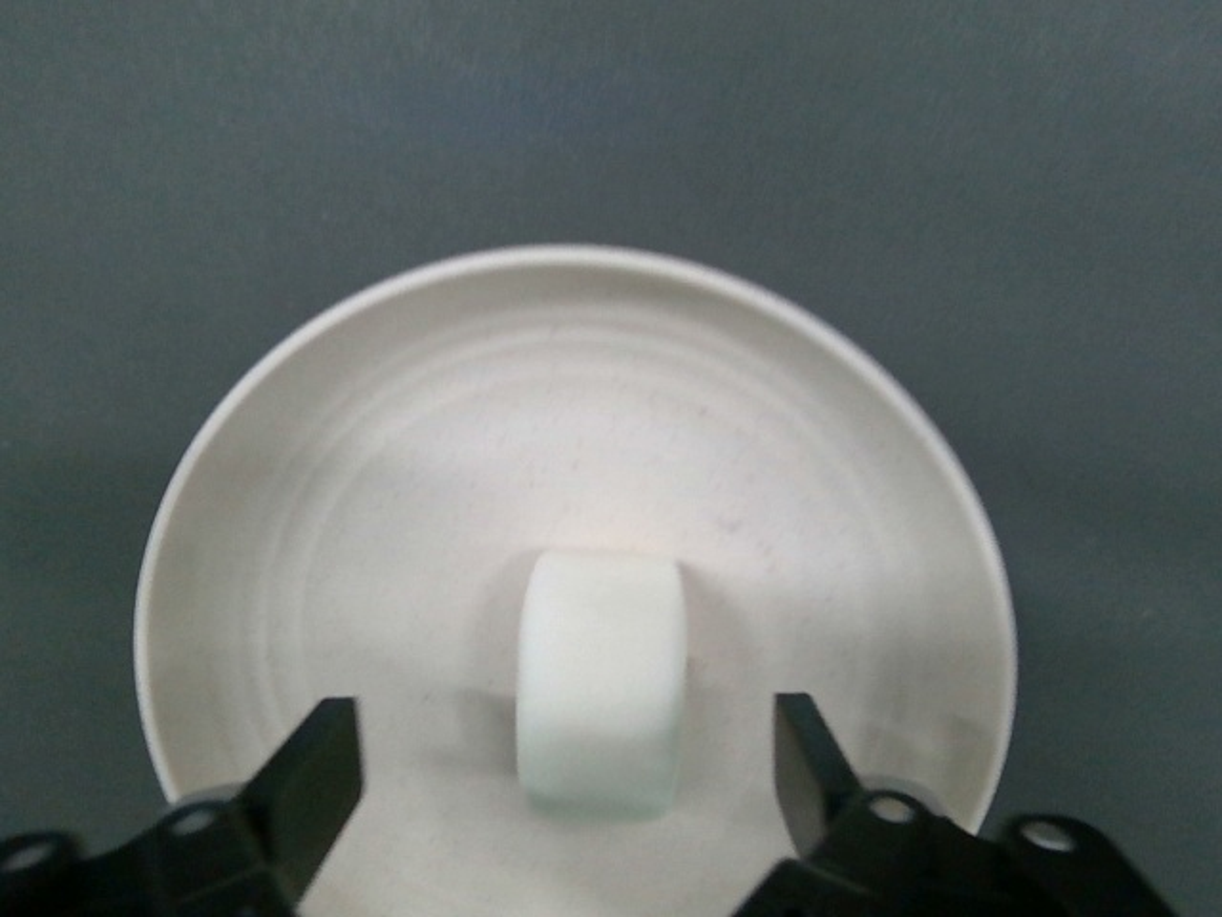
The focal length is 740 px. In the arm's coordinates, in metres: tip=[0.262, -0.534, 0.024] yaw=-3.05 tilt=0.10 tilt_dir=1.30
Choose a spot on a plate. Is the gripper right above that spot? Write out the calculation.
Plate: pixel (287, 440)
Spot straight below the gripper: (574, 726)
Offset right in the picture ~ -0.065 m
Offset up in the picture ~ 0.067 m
Picture right, in the arm's axes = (cos(yaw), sin(yaw)) = (cos(-3.05), sin(-3.05)) = (-0.996, -0.091)
Picture up, in the arm's axes = (-sin(yaw), cos(yaw)) = (0.091, -0.996)
Move = offset right * picture right + offset up * picture up = -0.065 * (-0.996, -0.091) + 0.067 * (0.091, -0.996) = (0.071, -0.061) m
New position = tip + move = (0.262, -0.534) + (0.071, -0.061) = (0.333, -0.595) m
Length of the move = sqrt(0.071**2 + (-0.061)**2) = 0.094 m
Lined up (within 0.02 m)? 0.094 >= 0.02, so no
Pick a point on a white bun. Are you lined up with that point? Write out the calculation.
White bun: pixel (600, 673)
Spot straight below the gripper: (574, 726)
Offset right in the picture ~ 0.006 m
Offset up in the picture ~ 0.013 m
Picture right, in the arm's axes = (cos(yaw), sin(yaw)) = (cos(-3.05), sin(-3.05)) = (-0.996, -0.091)
Picture up, in the arm's axes = (-sin(yaw), cos(yaw)) = (0.091, -0.996)
Move = offset right * picture right + offset up * picture up = 0.006 * (-0.996, -0.091) + 0.013 * (0.091, -0.996) = (-0.005, -0.013) m
New position = tip + move = (0.262, -0.534) + (-0.005, -0.013) = (0.257, -0.547) m
Length of the move = sqrt((-0.005)**2 + (-0.013)**2) = 0.014 m
Lined up (within 0.02 m)? 0.014 < 0.02, so yes
